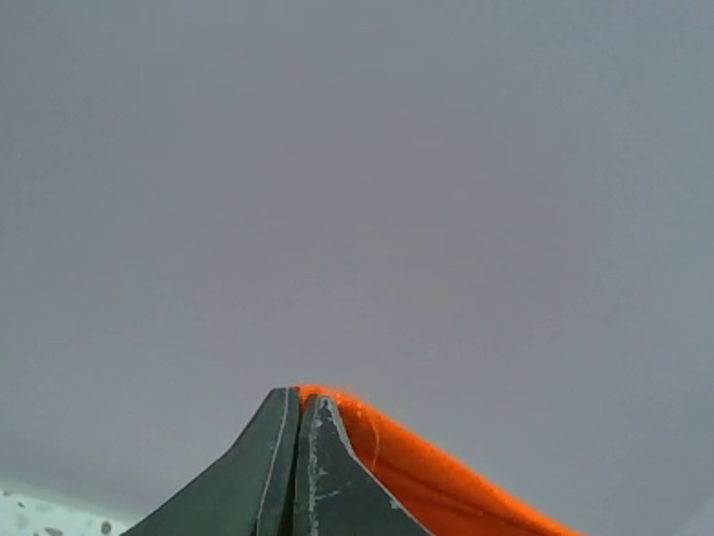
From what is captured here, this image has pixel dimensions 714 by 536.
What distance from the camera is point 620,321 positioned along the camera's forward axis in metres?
0.840

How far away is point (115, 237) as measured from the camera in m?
0.702

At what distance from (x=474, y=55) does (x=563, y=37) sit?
8.6 centimetres

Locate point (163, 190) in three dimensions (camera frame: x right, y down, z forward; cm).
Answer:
(-18.8, -7.5, 68.7)

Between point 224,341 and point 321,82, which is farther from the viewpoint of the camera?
point 224,341

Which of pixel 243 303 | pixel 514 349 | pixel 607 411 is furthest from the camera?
pixel 607 411

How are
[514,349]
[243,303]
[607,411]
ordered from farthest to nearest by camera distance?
1. [607,411]
2. [514,349]
3. [243,303]

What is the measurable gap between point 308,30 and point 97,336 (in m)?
0.386

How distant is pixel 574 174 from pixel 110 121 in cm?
46.2

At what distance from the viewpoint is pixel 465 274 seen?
779 millimetres

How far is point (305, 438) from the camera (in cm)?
11.4

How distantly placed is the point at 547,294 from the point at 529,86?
9.44 inches

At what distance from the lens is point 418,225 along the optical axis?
743mm

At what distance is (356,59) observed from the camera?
65.5 centimetres

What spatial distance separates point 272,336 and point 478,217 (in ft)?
0.841

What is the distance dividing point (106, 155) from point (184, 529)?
639 millimetres

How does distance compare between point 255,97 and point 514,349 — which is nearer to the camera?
point 255,97

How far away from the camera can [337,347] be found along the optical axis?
80.0 centimetres

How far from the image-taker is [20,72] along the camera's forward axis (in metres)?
0.620

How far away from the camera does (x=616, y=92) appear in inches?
27.80

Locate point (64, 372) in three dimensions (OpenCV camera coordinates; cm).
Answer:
(-32.0, 11.5, 76.5)

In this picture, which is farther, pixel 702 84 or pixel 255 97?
pixel 702 84

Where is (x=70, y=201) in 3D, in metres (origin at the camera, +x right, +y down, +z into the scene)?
(-0.277, -0.064, 0.679)
